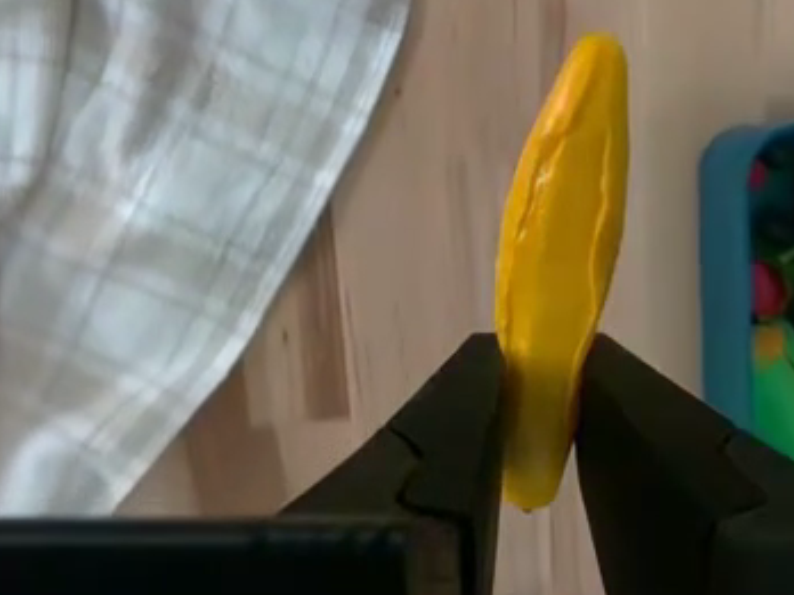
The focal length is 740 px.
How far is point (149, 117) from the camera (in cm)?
29.0
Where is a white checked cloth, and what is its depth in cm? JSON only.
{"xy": [78, 10], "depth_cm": 27.7}
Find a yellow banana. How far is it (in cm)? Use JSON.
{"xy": [560, 238], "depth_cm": 9.3}
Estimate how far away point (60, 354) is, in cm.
31.2
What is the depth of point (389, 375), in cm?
32.7
